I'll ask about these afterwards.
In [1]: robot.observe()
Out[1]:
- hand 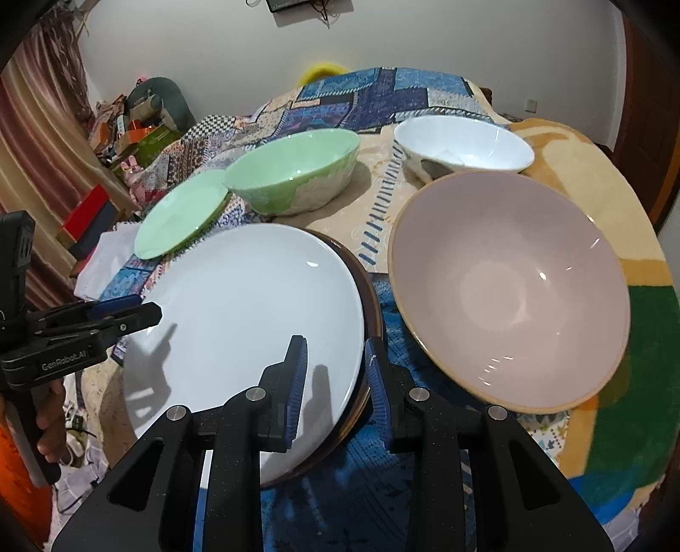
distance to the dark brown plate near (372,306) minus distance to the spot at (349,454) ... 33 mm.
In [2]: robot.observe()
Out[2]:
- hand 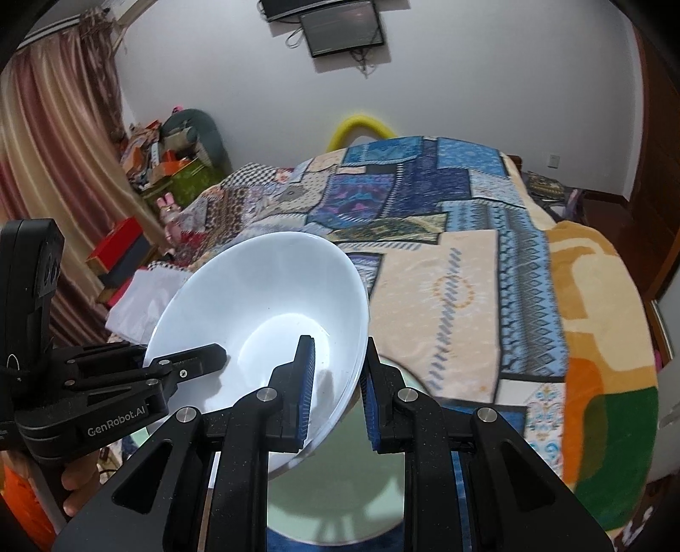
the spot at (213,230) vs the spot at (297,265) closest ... The spot at (297,265).
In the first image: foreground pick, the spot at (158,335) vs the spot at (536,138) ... The spot at (158,335).
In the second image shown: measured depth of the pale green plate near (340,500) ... 165 mm.
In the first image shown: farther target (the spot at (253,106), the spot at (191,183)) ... The spot at (253,106).
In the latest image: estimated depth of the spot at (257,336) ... 172 mm.
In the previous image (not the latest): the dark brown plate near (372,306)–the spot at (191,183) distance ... 393 mm.
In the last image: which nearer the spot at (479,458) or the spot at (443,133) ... The spot at (479,458).
